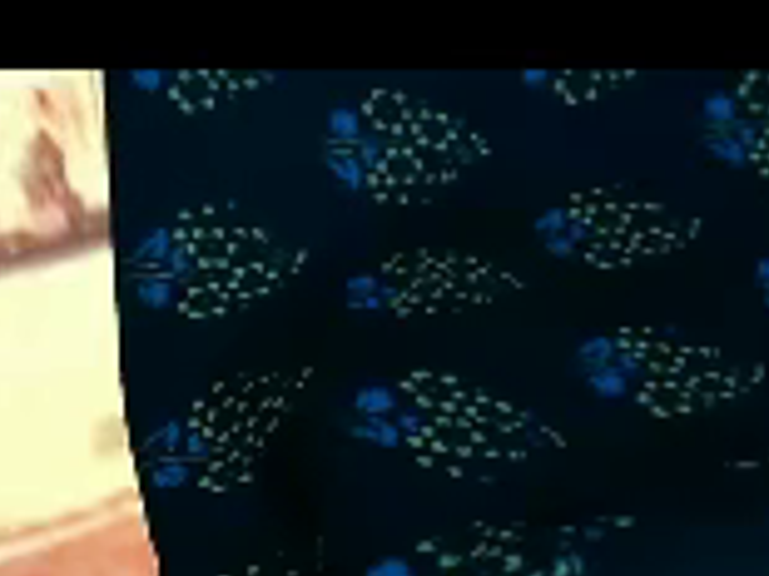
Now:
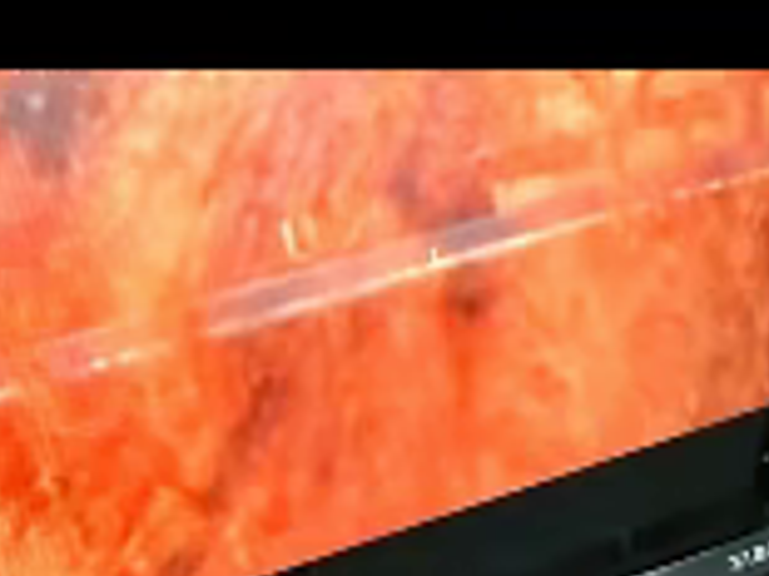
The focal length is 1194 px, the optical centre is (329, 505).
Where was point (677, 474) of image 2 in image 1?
out of view
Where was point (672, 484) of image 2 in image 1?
out of view
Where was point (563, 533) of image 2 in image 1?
out of view
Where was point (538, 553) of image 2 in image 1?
out of view
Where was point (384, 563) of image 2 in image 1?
out of view
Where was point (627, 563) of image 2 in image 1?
out of view
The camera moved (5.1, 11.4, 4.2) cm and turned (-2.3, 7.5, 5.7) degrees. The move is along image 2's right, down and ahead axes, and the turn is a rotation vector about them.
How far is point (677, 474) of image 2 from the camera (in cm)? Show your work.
In image 1: out of view, so can't triangulate
Depth by eye ~ 31.8 cm
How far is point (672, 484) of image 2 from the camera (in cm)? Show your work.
In image 1: out of view, so can't triangulate
Depth by eye ~ 31.8 cm
